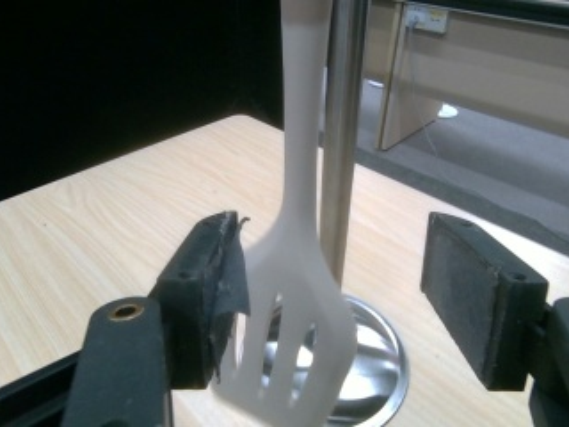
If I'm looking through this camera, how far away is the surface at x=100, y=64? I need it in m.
0.815
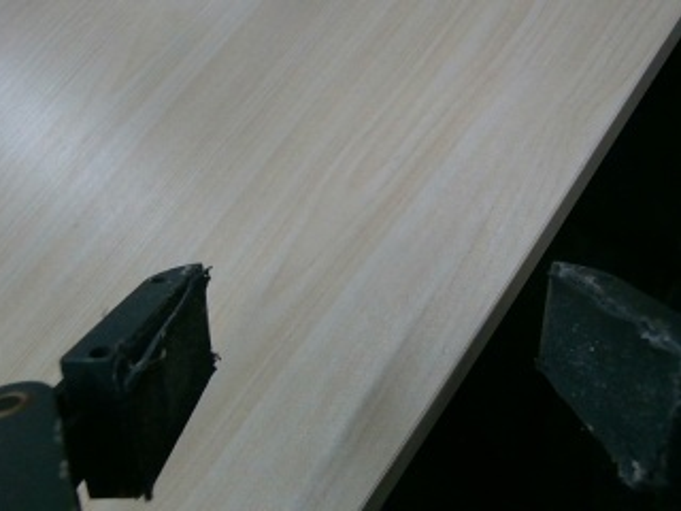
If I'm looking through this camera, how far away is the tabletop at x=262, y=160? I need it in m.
0.192
